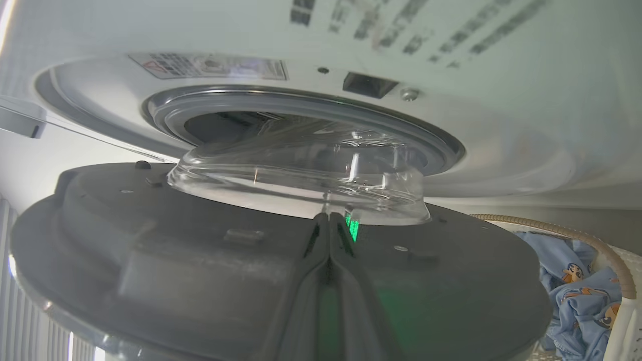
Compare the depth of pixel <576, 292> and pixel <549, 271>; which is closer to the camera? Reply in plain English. The closer one is pixel <576, 292>.
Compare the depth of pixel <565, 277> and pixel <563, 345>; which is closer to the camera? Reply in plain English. The closer one is pixel <563, 345>.
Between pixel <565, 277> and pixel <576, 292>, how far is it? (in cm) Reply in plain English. Just about 6.6 centimeters.
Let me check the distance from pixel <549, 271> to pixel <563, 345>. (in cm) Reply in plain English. Estimated: 12.4 centimeters.
